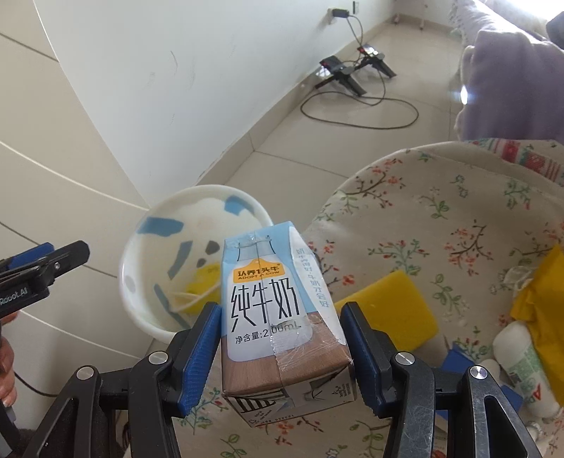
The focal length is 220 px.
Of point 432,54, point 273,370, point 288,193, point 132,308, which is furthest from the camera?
point 432,54

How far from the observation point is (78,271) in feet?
0.93

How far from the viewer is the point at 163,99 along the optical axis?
1.387ft

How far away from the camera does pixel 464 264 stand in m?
0.19

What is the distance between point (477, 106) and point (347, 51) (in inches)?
51.64

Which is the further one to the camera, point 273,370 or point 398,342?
point 398,342

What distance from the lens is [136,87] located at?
0.36 meters

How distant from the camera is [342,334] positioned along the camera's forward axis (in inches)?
3.40

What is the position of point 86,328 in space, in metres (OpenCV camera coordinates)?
(-0.333, 0.155, 0.308)

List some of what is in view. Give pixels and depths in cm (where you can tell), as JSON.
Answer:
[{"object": "floral tablecloth", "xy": [441, 218], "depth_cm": 21.1}, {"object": "yellow wrapper", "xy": [539, 299]}, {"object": "yellow sponge", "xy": [391, 310], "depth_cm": 15.4}, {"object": "milk carton", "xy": [279, 317], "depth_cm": 9.7}, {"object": "small white bottle", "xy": [522, 363]}]

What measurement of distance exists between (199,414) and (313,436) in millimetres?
89

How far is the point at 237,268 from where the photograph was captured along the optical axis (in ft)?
0.41

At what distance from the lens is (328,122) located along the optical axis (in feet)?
2.72

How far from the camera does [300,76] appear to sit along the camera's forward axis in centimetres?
83.2

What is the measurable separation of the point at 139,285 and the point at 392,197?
11.78 inches

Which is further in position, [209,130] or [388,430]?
[209,130]

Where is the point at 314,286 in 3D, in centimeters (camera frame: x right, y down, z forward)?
(1.4, 2.2, 11.1)

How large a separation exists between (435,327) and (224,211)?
26.6cm
